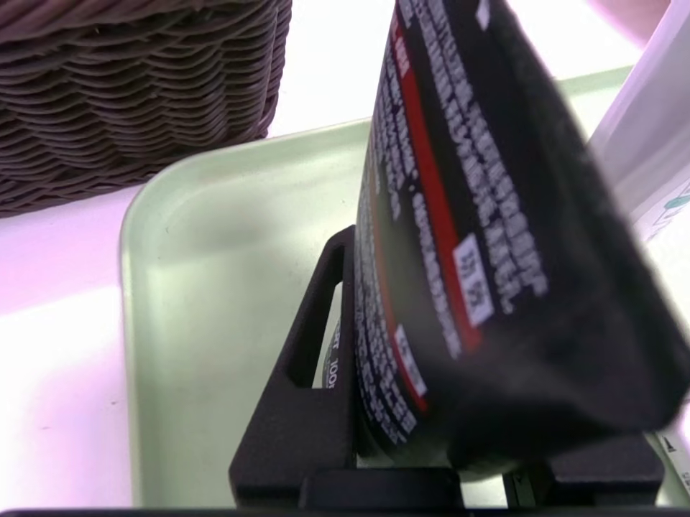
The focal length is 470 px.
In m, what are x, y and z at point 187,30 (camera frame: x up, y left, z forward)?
(0.062, 0.043, 0.129)

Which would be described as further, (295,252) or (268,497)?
(295,252)

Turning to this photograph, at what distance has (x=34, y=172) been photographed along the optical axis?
17.8 centimetres

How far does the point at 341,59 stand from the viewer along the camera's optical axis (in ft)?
0.82

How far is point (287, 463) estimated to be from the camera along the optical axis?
7.1cm

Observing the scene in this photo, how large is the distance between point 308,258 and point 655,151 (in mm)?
120

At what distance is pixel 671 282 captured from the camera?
0.17 metres

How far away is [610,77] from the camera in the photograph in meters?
0.22

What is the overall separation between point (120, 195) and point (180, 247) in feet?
0.14

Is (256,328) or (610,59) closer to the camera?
(256,328)

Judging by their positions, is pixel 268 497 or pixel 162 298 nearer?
pixel 268 497

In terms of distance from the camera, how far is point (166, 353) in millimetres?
164

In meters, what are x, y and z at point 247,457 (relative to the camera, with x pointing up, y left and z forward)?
(-0.031, 0.015, 0.072)

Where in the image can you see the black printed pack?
(439, 237)

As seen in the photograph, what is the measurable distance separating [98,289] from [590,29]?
28.4 cm

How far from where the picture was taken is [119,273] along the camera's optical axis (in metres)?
0.18

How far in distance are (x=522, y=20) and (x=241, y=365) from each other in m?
0.24

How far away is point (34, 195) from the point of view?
0.623 feet
